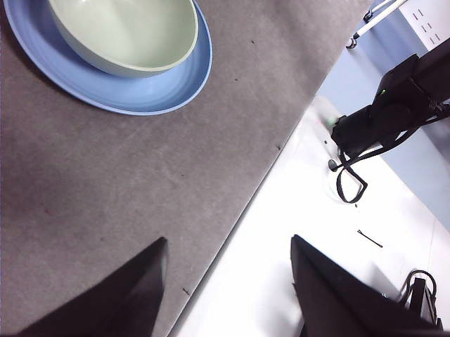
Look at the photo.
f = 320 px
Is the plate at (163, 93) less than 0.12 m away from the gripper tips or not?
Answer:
No
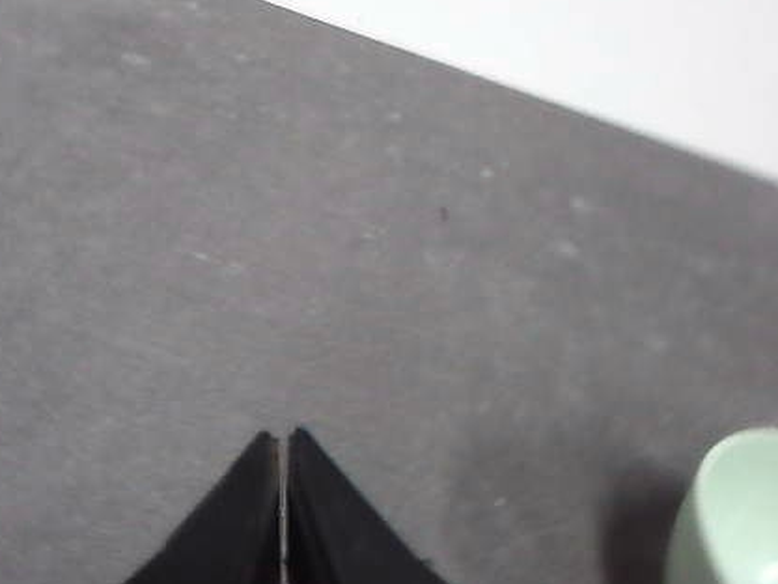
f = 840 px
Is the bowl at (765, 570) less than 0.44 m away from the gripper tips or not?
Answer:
Yes
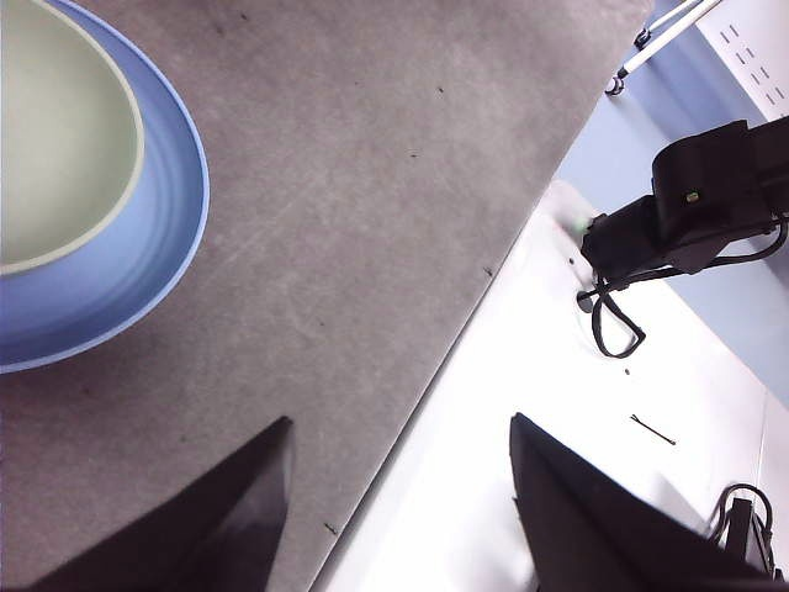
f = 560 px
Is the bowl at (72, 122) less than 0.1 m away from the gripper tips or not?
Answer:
No
